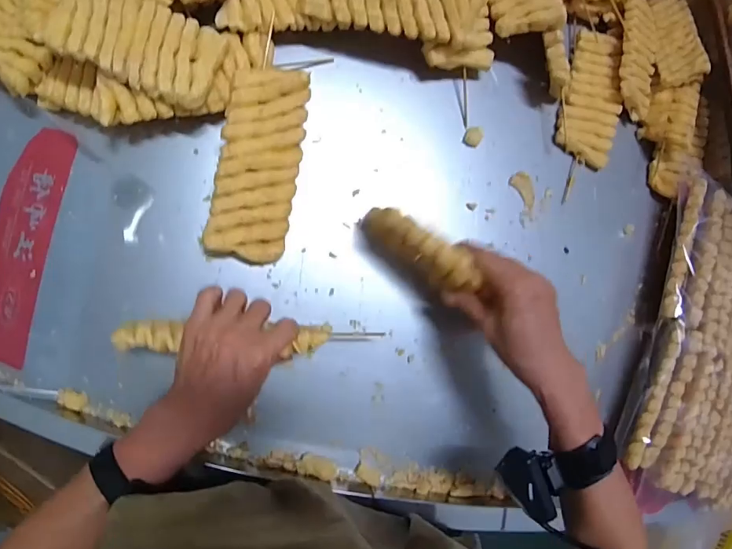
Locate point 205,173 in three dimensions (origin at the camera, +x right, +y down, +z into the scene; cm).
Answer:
(-14.7, -9.3, 42.2)

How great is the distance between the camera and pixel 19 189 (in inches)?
15.38

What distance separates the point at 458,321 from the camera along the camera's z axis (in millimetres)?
473

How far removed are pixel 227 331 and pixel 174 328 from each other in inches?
2.15

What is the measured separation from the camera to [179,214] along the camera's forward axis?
0.417m

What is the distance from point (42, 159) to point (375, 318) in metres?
0.369

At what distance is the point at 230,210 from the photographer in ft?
1.303

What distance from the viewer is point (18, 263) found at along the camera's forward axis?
0.391 metres

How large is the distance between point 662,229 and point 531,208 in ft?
0.622

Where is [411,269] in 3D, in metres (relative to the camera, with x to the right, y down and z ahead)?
(0.043, -0.004, 0.450)

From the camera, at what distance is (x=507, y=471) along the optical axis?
361 mm

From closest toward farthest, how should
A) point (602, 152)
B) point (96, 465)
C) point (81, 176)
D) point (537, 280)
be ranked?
point (96, 465) → point (537, 280) → point (81, 176) → point (602, 152)

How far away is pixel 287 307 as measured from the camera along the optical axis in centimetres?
43.8

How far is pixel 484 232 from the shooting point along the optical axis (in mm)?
482

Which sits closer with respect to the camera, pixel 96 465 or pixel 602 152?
pixel 96 465

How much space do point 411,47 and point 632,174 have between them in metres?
0.305

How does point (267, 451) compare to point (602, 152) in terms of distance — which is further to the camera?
point (602, 152)

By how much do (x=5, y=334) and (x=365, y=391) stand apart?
1.202 ft

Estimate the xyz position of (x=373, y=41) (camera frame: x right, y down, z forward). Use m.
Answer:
(0.014, -0.236, 0.455)

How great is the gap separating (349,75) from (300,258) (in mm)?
188

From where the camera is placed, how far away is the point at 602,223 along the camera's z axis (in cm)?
50.3

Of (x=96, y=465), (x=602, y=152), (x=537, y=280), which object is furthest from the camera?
(x=602, y=152)
